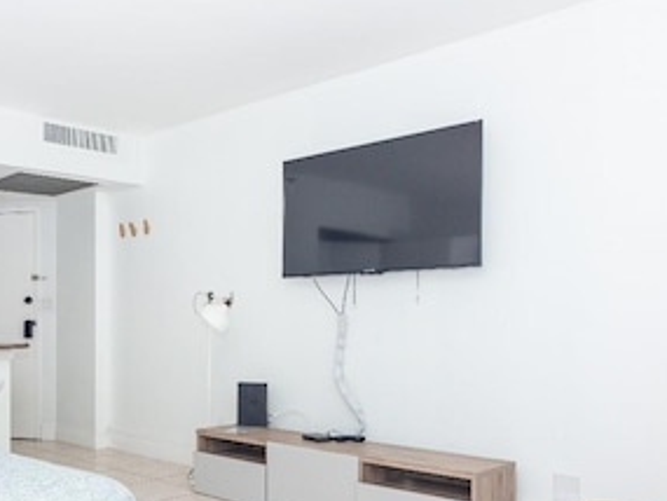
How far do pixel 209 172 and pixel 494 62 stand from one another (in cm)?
203

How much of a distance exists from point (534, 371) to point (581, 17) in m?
1.61

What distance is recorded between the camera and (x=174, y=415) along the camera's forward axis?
207 inches

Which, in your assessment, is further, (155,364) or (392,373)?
(155,364)

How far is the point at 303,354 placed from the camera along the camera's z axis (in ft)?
15.1

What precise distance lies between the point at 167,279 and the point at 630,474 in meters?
3.23

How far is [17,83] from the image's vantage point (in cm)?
428

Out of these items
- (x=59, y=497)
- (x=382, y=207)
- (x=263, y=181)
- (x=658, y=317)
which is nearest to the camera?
(x=59, y=497)

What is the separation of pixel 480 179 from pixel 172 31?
5.44 feet

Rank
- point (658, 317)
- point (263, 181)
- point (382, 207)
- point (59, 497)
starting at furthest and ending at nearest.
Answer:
point (263, 181)
point (382, 207)
point (658, 317)
point (59, 497)

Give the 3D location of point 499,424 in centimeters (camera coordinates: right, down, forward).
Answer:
(79, 87, 383)

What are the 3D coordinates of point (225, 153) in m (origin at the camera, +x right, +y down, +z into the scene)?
(-0.75, -0.65, 5.11)

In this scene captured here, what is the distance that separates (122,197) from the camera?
5.79 metres

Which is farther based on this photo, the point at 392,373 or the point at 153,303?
the point at 153,303

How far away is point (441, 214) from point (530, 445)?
1.20 m

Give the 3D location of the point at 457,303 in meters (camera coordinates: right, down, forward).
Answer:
(0.61, 0.29, 4.03)

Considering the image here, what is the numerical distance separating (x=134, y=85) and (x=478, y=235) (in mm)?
2175

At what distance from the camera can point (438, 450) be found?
3.96 metres

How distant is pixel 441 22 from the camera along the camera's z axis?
3.88 meters

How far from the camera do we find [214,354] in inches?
200

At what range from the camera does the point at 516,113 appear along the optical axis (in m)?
3.94

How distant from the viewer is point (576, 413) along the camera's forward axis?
364cm

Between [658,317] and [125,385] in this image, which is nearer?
[658,317]
